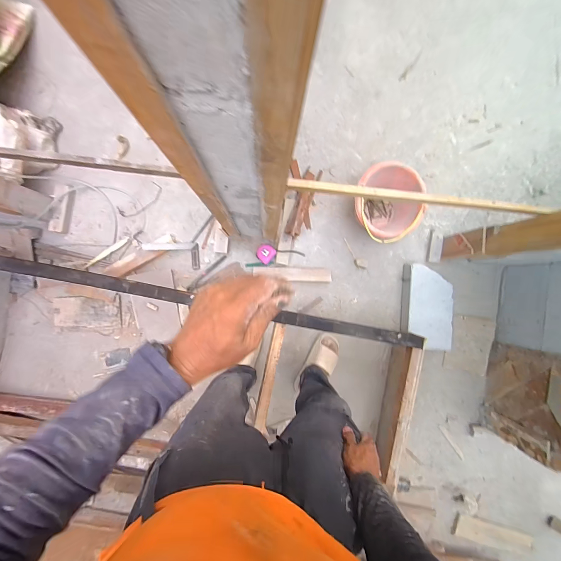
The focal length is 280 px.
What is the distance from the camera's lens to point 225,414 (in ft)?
2.120

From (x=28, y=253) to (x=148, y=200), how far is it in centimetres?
54.4

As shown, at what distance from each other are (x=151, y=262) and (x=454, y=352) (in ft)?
4.638

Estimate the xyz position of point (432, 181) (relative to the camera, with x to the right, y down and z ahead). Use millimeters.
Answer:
(739, -480, 1370)

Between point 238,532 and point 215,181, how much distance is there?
506 millimetres

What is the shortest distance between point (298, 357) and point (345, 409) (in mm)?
578

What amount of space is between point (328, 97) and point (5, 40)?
1.314m

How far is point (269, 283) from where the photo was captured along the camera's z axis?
0.930ft

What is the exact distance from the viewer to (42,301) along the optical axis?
1248 mm

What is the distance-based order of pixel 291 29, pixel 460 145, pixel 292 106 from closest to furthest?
pixel 291 29 → pixel 292 106 → pixel 460 145

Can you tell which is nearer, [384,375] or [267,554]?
[267,554]

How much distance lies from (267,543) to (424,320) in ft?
3.947

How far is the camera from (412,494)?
4.157ft

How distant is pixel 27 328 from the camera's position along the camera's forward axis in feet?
4.083

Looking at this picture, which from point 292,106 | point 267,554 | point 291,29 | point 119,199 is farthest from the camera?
point 119,199

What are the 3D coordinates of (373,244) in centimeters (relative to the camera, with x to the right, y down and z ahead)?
(42.4, -16.6, 128.5)

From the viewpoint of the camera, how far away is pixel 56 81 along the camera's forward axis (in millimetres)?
1257

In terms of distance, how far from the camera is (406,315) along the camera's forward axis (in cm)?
128.8

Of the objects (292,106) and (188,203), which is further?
(188,203)

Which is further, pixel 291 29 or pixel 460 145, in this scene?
pixel 460 145

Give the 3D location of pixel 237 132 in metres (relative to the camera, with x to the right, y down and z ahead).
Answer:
(-0.052, -0.177, 0.336)

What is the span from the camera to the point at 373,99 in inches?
53.12

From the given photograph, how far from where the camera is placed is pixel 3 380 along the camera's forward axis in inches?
49.51
